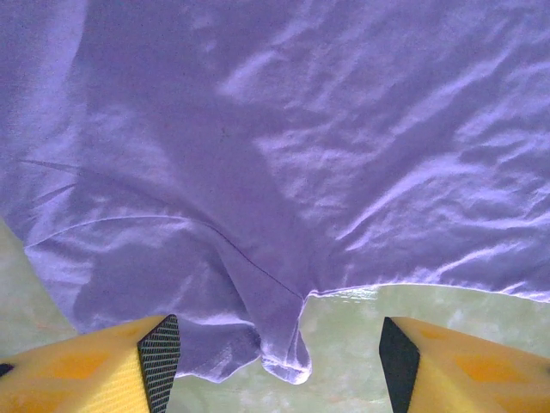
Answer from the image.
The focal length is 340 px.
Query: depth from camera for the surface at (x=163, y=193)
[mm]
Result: 205 millimetres
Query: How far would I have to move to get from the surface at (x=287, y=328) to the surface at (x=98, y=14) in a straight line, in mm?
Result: 198 millimetres
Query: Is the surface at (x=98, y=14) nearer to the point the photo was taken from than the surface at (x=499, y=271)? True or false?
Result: True
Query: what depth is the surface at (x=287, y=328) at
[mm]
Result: 197 millimetres
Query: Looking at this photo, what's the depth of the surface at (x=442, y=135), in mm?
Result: 229 millimetres
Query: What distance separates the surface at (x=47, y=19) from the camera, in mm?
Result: 167 millimetres
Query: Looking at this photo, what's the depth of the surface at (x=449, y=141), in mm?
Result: 232 millimetres
